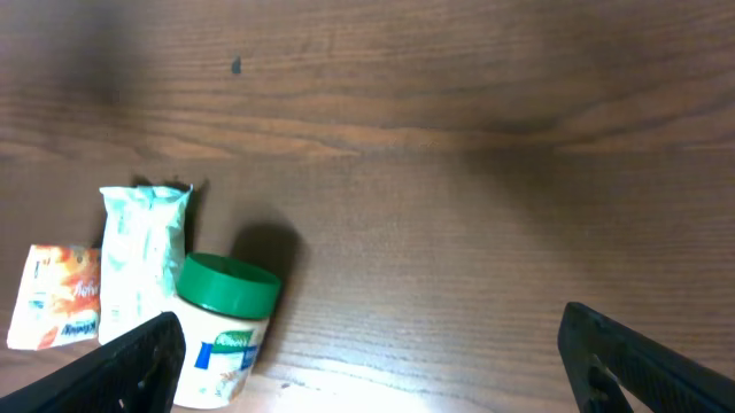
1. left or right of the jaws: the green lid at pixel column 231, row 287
left
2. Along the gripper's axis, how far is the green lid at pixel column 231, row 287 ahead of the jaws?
~0.112 metres
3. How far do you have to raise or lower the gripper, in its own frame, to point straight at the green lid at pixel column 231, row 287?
down by 0.068 metres
